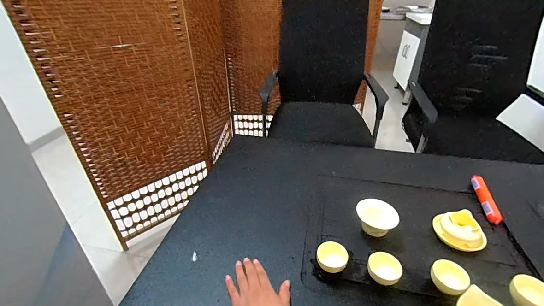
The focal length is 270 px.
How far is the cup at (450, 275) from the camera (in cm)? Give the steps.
Endpoints: (430, 277), (470, 277)
True size ≈ 7.4 cm
Apparent size = 470 - 430 = 40 px
Distance = focal length × true size / apparent size = 270 × 7.4 / 40 = 50.0 cm
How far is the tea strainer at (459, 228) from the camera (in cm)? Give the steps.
Endpoints: (434, 230), (482, 230)
True size ≈ 10.9 cm
Apparent size = 482 - 434 = 48 px
Distance = focal length × true size / apparent size = 270 × 10.9 / 48 = 61.3 cm
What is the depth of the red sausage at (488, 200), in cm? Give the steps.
Endpoints: (473, 175), (498, 225)
True size ≈ 14.9 cm
Apparent size = √((498 - 473)² + (225 - 175)²) = 56 px
Distance = focal length × true size / apparent size = 270 × 14.9 / 56 = 71.8 cm
